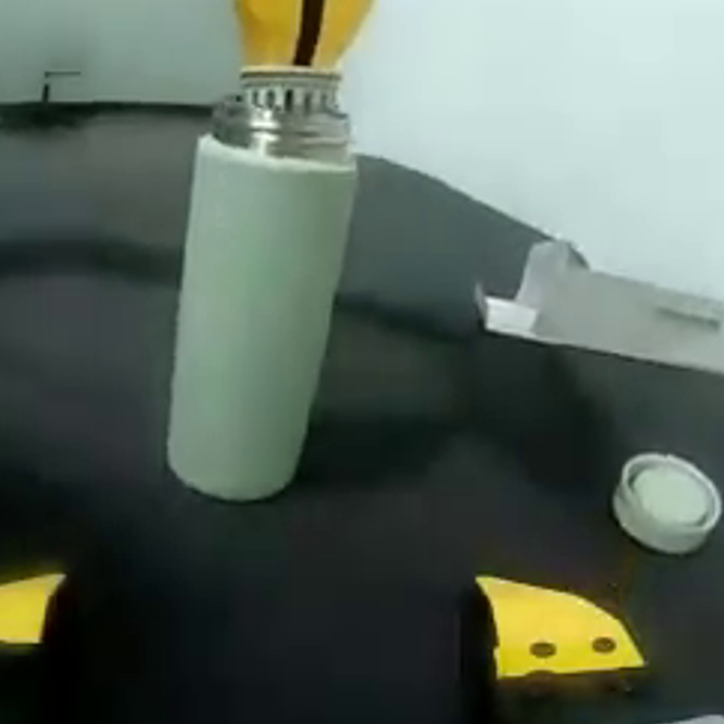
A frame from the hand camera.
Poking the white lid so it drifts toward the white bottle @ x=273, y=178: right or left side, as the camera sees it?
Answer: Right.
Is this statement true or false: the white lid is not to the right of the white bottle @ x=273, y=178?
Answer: False.
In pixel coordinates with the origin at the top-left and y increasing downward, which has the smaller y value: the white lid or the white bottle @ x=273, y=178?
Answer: The white bottle.
